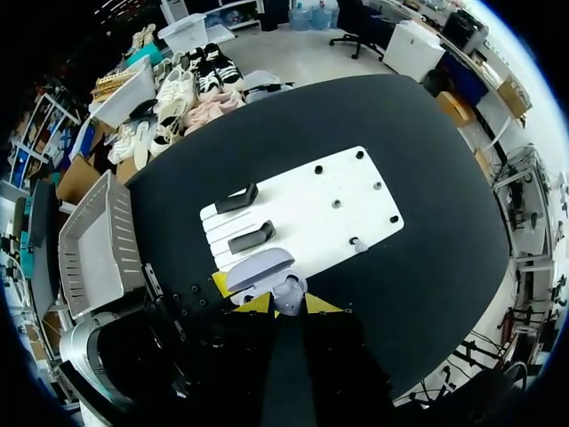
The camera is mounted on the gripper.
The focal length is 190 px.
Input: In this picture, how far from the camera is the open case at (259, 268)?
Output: around 4.5 inches
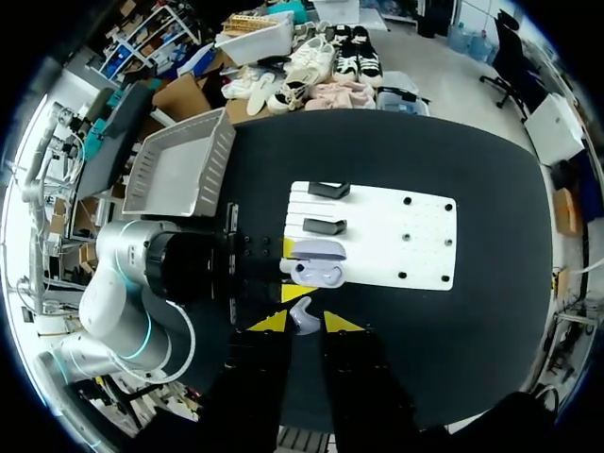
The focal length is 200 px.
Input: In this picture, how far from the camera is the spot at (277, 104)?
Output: around 24.6 inches
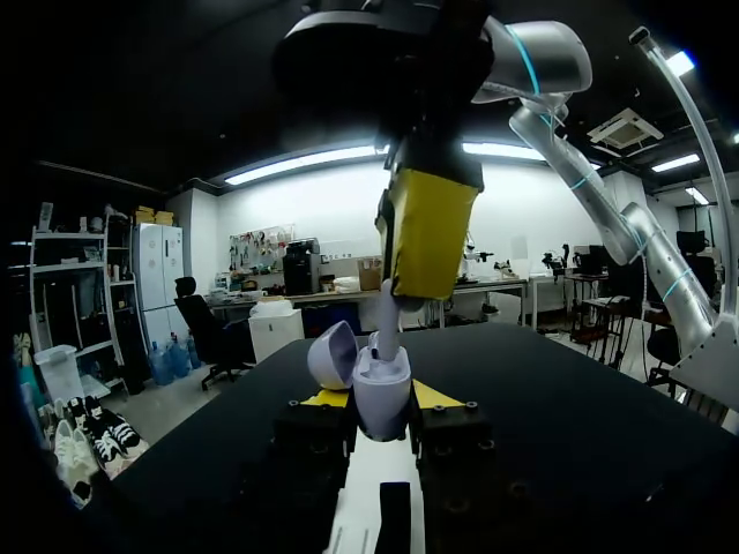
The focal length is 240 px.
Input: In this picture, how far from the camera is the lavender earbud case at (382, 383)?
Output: around 3.9 inches
